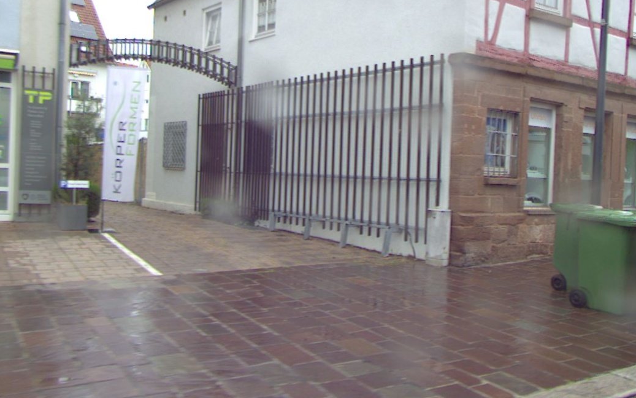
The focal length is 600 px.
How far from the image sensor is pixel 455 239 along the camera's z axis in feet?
30.3

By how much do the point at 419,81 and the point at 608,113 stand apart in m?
4.21

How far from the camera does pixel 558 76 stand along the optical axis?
10.4m

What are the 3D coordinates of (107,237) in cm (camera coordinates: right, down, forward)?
(-345, 60, 973)

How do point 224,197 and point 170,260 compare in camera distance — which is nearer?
point 170,260

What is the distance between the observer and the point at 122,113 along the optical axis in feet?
35.0

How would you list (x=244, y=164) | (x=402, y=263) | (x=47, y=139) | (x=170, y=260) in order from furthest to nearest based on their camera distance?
(x=244, y=164), (x=47, y=139), (x=402, y=263), (x=170, y=260)

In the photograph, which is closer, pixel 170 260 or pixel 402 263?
pixel 170 260

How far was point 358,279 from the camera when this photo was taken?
10616 millimetres

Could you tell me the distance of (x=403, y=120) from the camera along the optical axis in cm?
985

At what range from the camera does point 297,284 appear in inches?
471

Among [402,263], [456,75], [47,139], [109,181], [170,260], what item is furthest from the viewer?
[47,139]

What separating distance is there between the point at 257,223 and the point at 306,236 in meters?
2.08

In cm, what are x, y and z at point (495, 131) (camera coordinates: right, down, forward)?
(280, -102, 967)

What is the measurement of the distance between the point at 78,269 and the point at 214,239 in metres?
3.24

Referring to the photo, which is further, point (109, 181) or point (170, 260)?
point (109, 181)

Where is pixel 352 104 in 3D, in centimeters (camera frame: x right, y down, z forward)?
(61, -160, 1062)

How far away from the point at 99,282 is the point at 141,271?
783mm

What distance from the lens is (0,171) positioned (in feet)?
37.6

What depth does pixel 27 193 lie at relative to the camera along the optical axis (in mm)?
11448

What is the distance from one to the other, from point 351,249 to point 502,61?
12.2 ft

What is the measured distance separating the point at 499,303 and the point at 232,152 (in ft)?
22.4

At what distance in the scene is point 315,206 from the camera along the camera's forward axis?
11.5 metres
